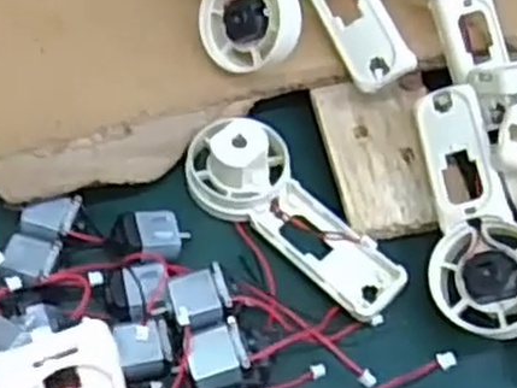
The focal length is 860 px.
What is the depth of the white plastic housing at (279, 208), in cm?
32.2
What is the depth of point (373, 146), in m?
0.332
